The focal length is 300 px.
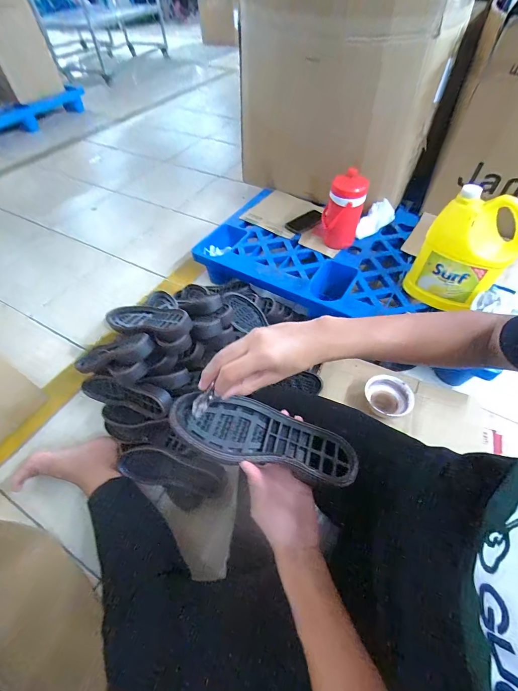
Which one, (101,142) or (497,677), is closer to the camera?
(497,677)

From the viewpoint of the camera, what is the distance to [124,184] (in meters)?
1.715

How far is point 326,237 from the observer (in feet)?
3.599

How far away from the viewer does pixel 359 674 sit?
0.944 ft

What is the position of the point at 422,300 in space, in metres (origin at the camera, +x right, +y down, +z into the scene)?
(0.481, -0.131, 0.893)

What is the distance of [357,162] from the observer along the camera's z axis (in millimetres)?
1319

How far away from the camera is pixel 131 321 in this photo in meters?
0.766

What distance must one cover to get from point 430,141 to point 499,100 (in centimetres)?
21.9

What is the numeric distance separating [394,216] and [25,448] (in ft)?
4.572

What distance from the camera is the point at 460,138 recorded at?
3.029 feet

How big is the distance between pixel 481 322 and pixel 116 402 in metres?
0.764

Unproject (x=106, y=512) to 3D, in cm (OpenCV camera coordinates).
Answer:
(-30.9, 33.9, 61.7)

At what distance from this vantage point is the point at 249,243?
1.112 m

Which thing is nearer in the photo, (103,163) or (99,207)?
(99,207)

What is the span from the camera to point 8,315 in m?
1.063

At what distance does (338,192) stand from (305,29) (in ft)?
1.301

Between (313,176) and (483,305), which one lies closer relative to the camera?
(483,305)

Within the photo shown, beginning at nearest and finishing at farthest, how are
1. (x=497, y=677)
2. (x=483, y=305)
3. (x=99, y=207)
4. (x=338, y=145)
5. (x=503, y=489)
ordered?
1. (x=497, y=677)
2. (x=503, y=489)
3. (x=483, y=305)
4. (x=338, y=145)
5. (x=99, y=207)

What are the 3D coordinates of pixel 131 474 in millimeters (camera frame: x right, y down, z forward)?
(-297, 300, 707)

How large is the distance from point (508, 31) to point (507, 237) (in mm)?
503

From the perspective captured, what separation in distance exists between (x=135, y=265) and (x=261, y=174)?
732 mm

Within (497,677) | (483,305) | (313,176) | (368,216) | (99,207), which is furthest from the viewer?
(99,207)

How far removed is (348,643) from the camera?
11.99 inches
